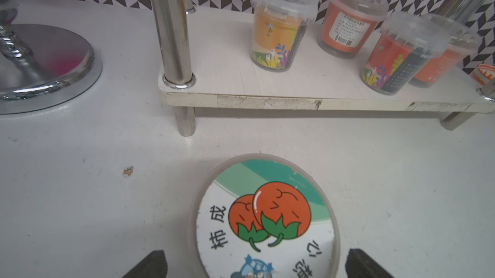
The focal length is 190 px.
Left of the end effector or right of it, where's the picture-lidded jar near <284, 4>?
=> right
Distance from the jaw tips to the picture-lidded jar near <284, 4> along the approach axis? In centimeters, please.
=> 14.9
